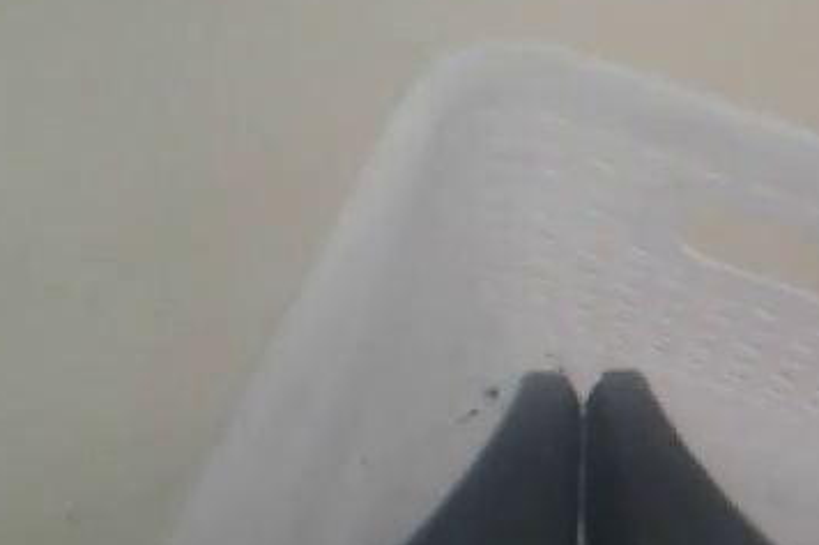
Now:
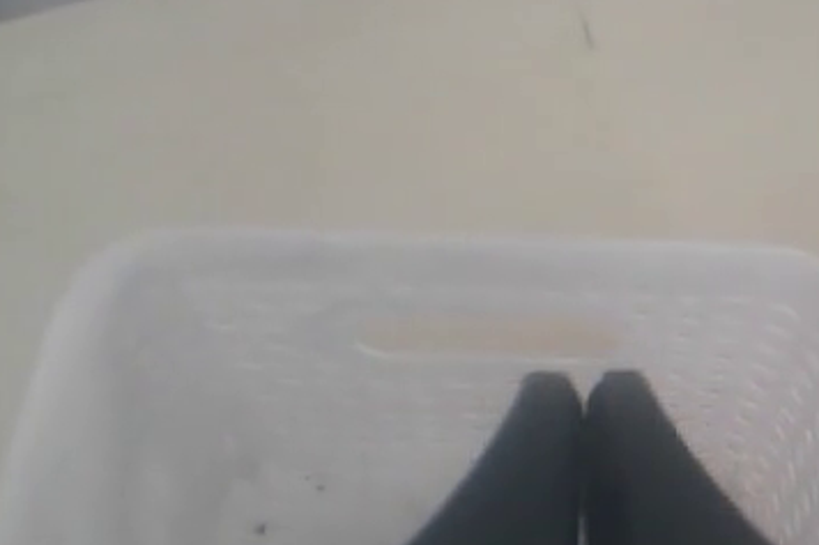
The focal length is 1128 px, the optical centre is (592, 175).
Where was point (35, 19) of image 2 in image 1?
out of view
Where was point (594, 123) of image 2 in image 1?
out of view
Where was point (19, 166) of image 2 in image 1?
out of view
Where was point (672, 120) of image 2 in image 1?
out of view
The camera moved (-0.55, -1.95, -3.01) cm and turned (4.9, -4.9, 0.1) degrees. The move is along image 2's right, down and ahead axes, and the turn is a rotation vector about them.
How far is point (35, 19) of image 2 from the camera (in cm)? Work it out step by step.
Match in image 1: out of view, so can't triangulate
Depth by eye ≈ 36.1 cm
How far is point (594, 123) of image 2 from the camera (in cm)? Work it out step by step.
Match in image 1: out of view, so can't triangulate
Depth by eye ≈ 34.3 cm
